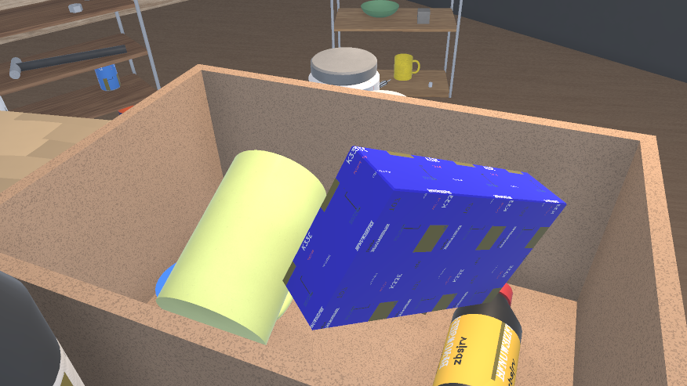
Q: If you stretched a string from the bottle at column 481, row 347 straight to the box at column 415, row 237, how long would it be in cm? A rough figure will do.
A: 13
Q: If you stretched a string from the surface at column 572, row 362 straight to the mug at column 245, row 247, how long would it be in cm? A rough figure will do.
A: 28
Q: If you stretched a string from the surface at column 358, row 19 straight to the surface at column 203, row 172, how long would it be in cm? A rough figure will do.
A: 192
